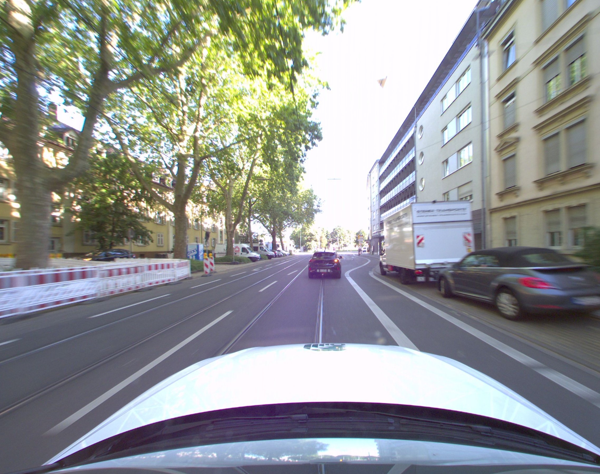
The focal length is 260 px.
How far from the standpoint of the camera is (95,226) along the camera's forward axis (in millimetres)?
25901

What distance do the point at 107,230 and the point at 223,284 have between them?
2348 cm

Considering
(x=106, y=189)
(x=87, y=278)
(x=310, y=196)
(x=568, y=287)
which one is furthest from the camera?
(x=310, y=196)

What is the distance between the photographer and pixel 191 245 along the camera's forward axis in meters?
25.8

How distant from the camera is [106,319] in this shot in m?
6.03

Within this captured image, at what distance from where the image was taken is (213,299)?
819 centimetres

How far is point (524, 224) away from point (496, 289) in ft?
33.9

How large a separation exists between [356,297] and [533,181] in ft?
37.3

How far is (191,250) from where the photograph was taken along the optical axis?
25.7 meters

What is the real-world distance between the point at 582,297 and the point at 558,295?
0.39 metres

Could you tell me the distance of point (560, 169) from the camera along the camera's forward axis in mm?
10498

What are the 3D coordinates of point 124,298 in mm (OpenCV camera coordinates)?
(-6079, 2132, 9431)

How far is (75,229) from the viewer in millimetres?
23110

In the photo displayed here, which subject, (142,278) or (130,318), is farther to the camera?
(142,278)

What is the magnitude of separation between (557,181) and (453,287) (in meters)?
8.88

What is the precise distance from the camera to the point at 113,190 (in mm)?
25423

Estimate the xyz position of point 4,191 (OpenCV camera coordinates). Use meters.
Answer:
(-20.99, -3.17, 20.33)

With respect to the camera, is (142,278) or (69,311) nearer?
(69,311)

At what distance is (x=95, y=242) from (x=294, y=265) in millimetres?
19908

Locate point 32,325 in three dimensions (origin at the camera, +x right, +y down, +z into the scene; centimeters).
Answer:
(-581, 193, 605)

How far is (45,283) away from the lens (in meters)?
7.31

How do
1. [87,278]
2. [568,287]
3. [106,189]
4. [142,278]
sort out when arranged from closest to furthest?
1. [568,287]
2. [87,278]
3. [142,278]
4. [106,189]

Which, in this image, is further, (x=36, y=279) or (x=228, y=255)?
(x=228, y=255)
